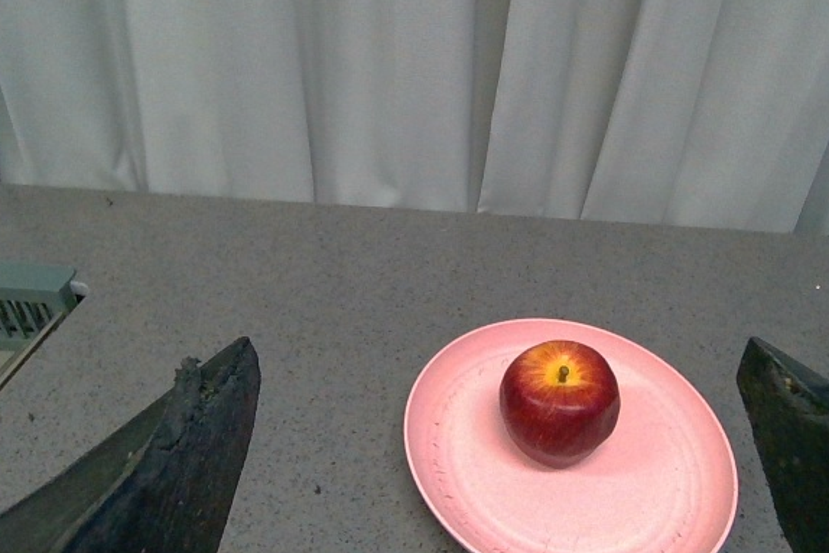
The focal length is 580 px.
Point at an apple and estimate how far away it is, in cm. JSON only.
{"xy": [558, 393], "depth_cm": 36.9}
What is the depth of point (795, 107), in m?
0.62
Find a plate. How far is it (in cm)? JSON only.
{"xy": [634, 517], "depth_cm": 37.1}
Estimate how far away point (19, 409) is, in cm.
43.2
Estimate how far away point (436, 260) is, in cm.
62.0
